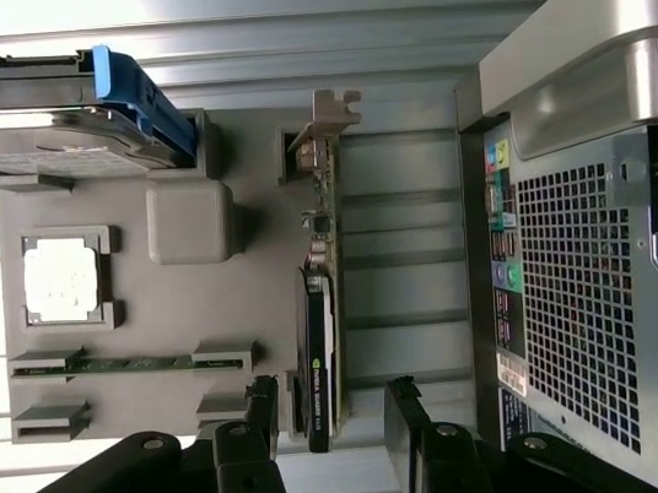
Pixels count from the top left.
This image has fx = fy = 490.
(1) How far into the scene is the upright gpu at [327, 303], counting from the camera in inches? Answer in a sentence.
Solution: The scene depth at the upright gpu at [327, 303] is 9.2 in.
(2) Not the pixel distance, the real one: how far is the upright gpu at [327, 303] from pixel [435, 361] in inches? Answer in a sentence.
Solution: The distance from the upright gpu at [327, 303] to pixel [435, 361] is 4.8 in.
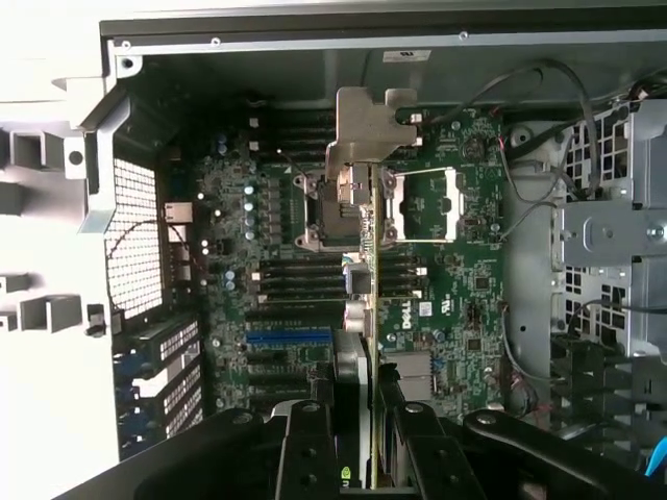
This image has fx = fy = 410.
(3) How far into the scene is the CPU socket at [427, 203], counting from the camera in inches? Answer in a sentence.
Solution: The scene depth at the CPU socket at [427, 203] is 15.0 in.
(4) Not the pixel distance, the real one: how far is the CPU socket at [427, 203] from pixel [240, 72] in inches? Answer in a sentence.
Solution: The distance from the CPU socket at [427, 203] to pixel [240, 72] is 7.8 in.
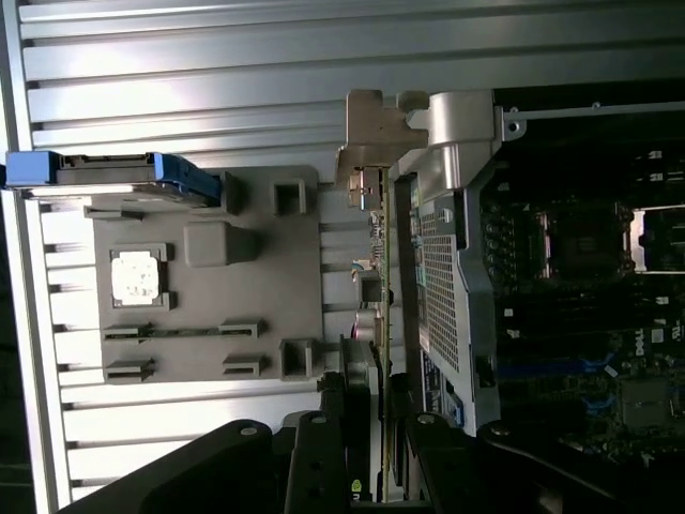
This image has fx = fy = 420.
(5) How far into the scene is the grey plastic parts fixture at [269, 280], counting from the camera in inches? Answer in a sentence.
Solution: The scene depth at the grey plastic parts fixture at [269, 280] is 16.3 in.
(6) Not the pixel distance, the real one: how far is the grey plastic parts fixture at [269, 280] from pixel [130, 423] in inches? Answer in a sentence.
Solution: The distance from the grey plastic parts fixture at [269, 280] to pixel [130, 423] is 8.1 in.
